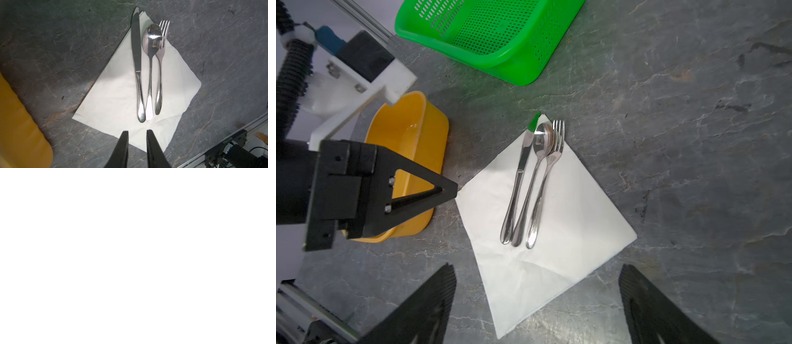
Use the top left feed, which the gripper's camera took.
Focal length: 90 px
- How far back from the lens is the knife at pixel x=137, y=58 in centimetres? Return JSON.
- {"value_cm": 16.3}
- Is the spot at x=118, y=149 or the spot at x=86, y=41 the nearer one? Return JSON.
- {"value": "spot at x=118, y=149"}
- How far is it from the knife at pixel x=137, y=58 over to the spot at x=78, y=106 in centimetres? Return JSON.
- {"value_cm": 12.2}
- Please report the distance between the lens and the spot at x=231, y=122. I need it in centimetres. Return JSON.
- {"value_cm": 31.0}
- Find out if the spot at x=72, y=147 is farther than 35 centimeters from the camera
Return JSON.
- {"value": false}
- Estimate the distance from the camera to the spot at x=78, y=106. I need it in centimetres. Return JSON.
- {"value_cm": 15.2}
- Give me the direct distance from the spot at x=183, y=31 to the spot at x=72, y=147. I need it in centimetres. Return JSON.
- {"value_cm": 28.5}
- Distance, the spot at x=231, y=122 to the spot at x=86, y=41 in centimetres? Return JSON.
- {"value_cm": 46.0}
